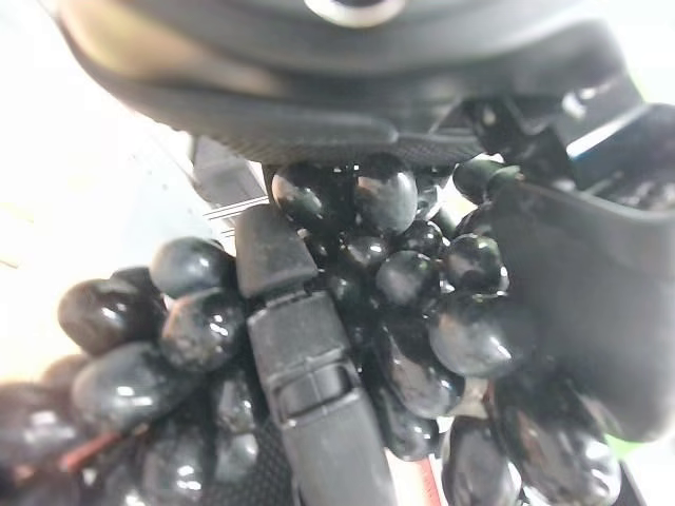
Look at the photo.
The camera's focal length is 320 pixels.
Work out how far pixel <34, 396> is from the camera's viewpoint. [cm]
6.4 centimeters

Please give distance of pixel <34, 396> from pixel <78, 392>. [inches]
0.4 inches

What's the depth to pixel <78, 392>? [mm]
63 millimeters

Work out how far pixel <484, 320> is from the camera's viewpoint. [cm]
6.3 centimeters

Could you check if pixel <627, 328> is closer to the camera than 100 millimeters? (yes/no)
yes

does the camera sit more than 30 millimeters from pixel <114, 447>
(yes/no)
yes

